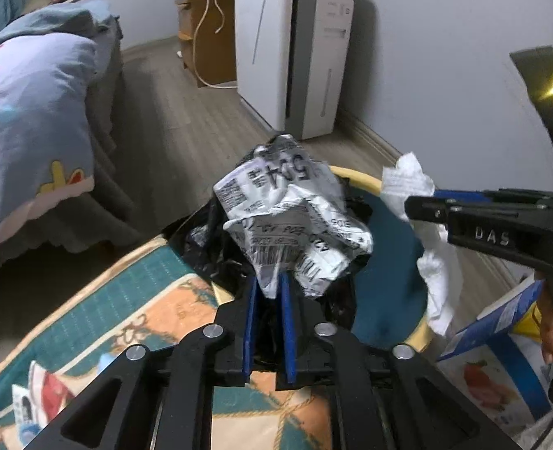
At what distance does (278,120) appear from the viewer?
2.414ft

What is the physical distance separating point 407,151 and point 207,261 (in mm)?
721

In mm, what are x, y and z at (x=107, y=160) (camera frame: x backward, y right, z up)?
(-480, -392, 148)

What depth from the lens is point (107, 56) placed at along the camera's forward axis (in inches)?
20.01

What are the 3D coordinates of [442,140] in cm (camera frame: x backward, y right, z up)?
(-53.4, 43.7, 21.8)

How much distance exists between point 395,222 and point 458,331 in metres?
0.381

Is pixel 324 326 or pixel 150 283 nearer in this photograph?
pixel 324 326

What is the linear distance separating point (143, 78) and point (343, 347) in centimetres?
178.0

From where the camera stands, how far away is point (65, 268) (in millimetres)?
472

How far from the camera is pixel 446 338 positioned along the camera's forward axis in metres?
0.427

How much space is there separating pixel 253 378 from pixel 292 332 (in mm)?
158

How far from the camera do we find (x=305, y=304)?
9.2 centimetres

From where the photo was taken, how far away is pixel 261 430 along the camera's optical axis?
16.6cm

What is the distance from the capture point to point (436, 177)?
23.58 inches

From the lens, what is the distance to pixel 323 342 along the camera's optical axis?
0.072 metres

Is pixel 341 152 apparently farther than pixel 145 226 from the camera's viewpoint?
Yes

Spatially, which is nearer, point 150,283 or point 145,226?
point 150,283

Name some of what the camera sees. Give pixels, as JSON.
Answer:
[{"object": "crumpled black-and-white printed plastic wrapper", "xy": [292, 211]}]
